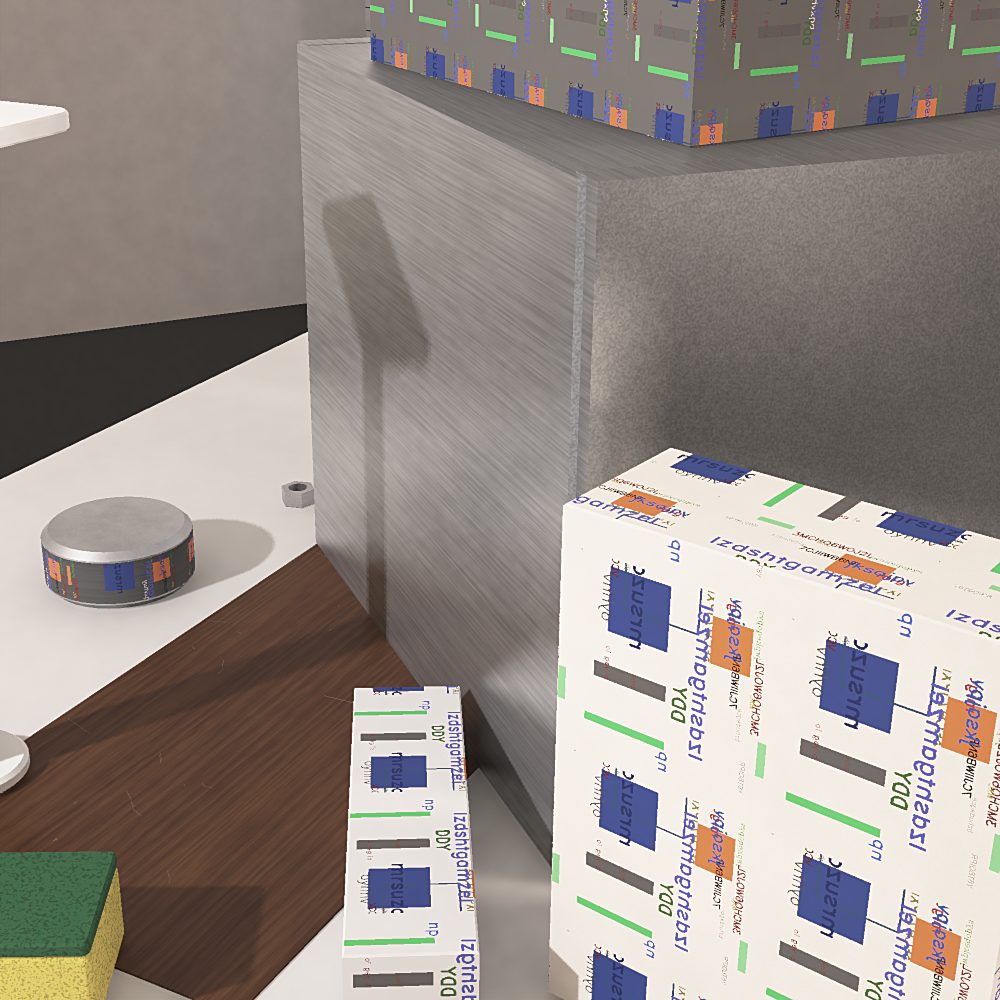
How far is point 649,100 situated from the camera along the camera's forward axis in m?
0.620

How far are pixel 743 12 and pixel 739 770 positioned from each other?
28.4 centimetres

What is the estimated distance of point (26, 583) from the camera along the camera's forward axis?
3.014 ft

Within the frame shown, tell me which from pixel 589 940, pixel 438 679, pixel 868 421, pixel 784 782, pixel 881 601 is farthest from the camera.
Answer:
pixel 438 679

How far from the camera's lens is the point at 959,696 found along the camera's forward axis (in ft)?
1.494

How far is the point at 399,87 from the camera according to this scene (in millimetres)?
728

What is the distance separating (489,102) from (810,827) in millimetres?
352

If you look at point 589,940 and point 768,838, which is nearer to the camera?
point 768,838

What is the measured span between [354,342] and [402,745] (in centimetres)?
24.0

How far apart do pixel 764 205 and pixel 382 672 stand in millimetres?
355

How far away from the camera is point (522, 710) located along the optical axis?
68.2 centimetres

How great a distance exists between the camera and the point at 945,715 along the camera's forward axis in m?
0.460

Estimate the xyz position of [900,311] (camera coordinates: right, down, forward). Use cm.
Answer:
(15.6, -7.4, 62.1)

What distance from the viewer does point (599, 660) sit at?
537 mm

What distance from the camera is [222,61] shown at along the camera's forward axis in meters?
3.794

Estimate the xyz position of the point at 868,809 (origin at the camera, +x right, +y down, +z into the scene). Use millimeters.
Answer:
(113, 95, 487)

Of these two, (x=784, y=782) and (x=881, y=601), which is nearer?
(x=881, y=601)
